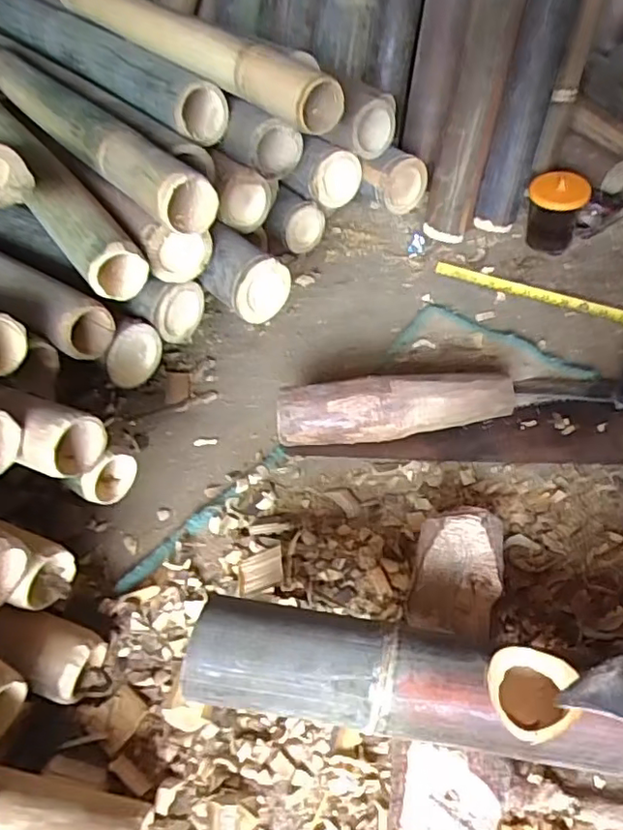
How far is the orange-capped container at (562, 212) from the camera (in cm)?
84.8
